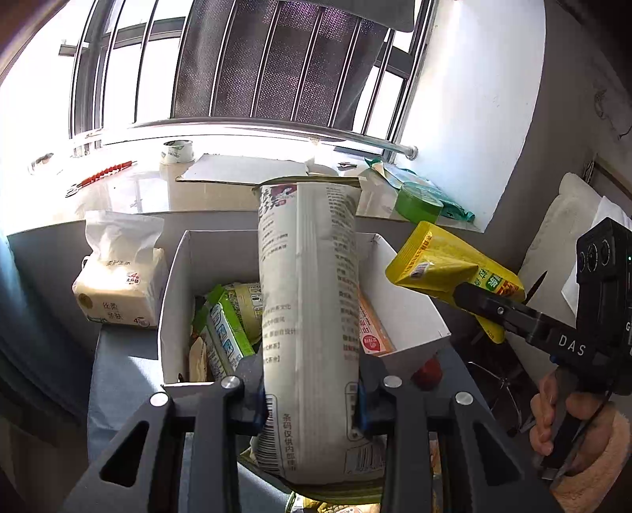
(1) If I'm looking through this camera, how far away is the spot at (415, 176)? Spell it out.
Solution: seventy-three centimetres
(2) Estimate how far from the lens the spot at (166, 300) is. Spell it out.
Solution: nineteen centimetres
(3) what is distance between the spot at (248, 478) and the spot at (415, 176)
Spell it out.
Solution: eighty-eight centimetres
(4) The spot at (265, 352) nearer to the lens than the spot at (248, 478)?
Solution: yes
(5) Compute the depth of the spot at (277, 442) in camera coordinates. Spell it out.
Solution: seven centimetres
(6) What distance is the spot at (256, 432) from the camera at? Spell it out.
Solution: seven centimetres
